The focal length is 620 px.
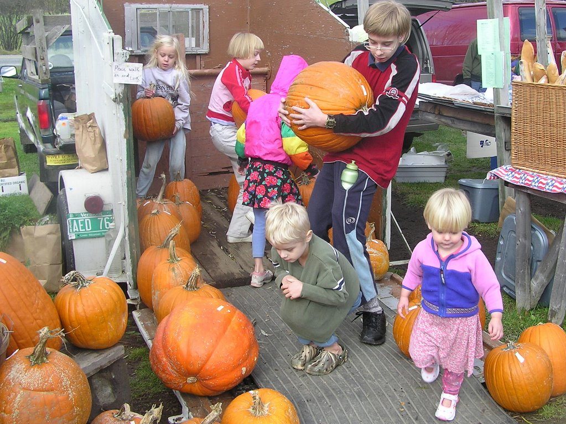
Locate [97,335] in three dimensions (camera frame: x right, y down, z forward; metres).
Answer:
(-1.01, 0.67, 3.35)

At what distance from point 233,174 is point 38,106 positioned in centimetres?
225

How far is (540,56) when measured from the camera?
4.46 meters

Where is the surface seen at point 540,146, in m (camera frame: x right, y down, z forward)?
(1.73, -0.44, 4.13)

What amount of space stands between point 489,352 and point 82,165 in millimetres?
3141

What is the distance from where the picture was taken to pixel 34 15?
6.41m

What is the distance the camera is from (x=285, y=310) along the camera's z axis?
3410 millimetres

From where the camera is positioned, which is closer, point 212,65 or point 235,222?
point 235,222

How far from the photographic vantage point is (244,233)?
560cm

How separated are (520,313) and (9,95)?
50.3ft

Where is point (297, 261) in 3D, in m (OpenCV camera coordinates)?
(0.08, 0.27, 3.35)

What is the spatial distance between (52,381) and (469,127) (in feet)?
13.7

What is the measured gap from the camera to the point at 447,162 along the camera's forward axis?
356 inches

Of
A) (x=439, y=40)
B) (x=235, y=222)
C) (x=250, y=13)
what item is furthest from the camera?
(x=439, y=40)

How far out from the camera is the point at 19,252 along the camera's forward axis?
4817 mm

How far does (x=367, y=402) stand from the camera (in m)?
3.25

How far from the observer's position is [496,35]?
190 inches

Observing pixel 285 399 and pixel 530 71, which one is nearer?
pixel 285 399

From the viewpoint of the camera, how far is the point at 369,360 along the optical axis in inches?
143

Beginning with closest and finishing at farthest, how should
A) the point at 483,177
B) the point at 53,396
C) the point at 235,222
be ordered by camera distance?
the point at 53,396 → the point at 235,222 → the point at 483,177

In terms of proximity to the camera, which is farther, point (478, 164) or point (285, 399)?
point (478, 164)

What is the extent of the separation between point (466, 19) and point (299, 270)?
10019mm

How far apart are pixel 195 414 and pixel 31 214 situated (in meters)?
2.73
